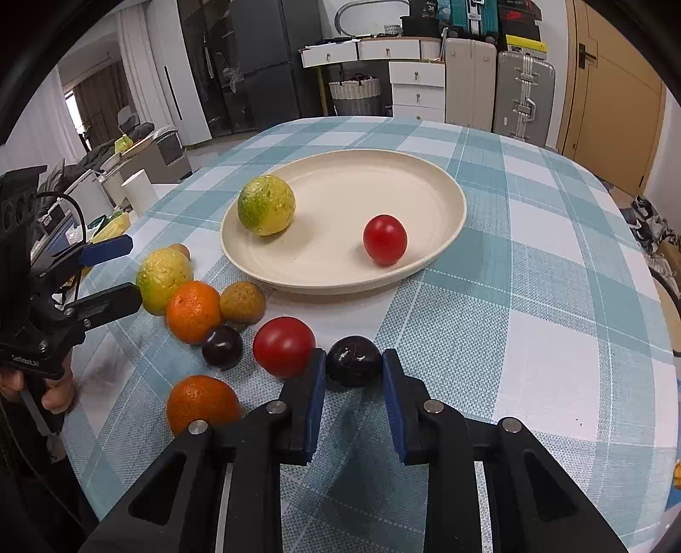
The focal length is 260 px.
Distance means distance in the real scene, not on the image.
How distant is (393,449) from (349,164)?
0.28 metres

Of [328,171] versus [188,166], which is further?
[188,166]

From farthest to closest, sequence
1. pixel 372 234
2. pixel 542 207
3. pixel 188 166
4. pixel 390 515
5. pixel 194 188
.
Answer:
pixel 188 166
pixel 194 188
pixel 542 207
pixel 372 234
pixel 390 515

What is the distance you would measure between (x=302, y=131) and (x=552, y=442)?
1.970 ft

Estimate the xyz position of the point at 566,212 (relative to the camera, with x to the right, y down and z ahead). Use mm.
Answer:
(248, -95, 216)

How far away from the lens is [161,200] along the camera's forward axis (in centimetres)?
34.4

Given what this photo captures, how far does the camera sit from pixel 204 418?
0.10 m

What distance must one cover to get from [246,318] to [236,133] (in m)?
2.97

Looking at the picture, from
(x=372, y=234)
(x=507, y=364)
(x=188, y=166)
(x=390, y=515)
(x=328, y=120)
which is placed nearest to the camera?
(x=390, y=515)

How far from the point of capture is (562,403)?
106 mm

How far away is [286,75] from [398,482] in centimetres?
228.2

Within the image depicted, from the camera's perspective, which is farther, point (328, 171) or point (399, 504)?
point (328, 171)

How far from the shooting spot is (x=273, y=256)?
0.20 m

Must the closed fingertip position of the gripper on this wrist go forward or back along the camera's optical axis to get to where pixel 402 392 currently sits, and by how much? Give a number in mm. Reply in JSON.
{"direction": "back", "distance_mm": 46}

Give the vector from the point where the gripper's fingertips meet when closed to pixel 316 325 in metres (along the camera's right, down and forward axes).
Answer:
(-0.024, -0.018, 0.031)

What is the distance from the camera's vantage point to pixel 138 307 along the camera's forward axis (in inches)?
4.39

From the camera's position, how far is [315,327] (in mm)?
159

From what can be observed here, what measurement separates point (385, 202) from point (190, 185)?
1.144 ft

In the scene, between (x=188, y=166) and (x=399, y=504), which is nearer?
(x=399, y=504)

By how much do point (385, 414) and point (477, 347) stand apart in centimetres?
6.6

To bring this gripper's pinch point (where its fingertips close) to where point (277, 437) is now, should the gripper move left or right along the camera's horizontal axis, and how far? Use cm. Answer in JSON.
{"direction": "left", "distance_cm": 2.3}

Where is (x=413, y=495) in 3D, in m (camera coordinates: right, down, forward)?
(0.028, 0.094, 0.093)

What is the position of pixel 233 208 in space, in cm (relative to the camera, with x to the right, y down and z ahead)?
(-10.9, -7.9, 21.1)

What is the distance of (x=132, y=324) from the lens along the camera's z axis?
175 mm

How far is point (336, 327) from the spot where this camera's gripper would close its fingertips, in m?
0.03

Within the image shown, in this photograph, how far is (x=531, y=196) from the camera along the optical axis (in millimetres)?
236

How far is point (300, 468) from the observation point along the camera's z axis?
107 mm
